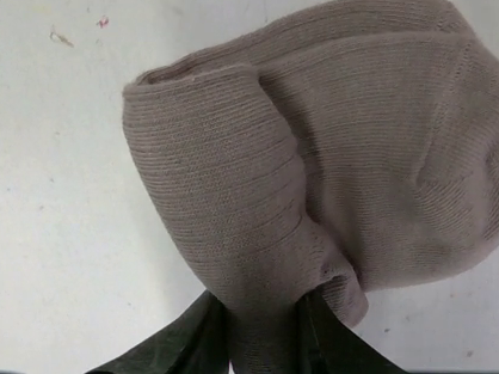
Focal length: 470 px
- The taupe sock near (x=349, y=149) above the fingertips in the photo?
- Yes.
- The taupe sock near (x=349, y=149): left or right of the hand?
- Right.
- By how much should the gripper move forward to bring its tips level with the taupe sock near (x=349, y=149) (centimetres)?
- 1.3 cm.
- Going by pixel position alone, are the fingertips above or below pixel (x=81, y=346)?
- Above.
